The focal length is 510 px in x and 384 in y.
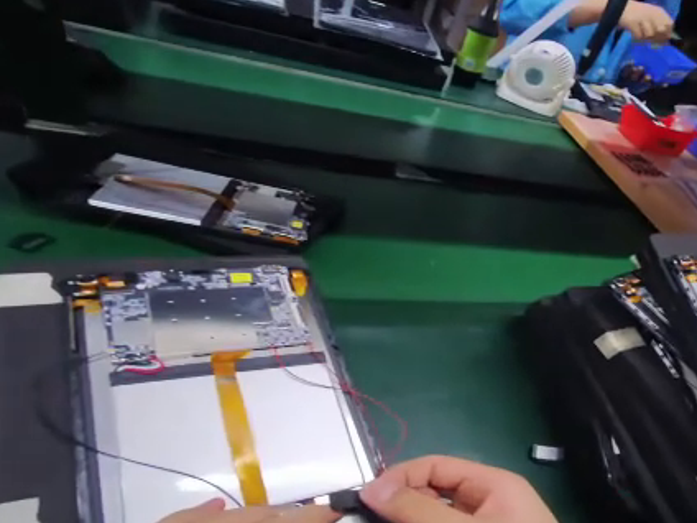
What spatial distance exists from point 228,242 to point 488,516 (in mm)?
398

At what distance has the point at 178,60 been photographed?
84.5cm

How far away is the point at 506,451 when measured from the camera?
0.376m

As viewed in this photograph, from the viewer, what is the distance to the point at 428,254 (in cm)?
57.1

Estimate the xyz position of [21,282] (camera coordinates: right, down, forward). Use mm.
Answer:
(-158, 17, 302)

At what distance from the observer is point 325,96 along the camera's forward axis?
2.901ft

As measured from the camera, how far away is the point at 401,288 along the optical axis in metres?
0.547

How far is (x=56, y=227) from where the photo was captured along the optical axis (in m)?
0.515

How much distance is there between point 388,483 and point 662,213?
2.440 feet

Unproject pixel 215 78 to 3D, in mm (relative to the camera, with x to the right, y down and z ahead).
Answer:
(-169, -323, 836)

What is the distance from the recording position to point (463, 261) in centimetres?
56.7

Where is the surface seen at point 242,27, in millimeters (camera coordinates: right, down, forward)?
(-160, -511, 1035)

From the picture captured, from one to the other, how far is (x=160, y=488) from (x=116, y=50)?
0.956 metres

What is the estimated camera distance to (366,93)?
0.940 meters

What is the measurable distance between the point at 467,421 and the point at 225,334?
0.240 meters

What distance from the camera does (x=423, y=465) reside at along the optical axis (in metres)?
0.232
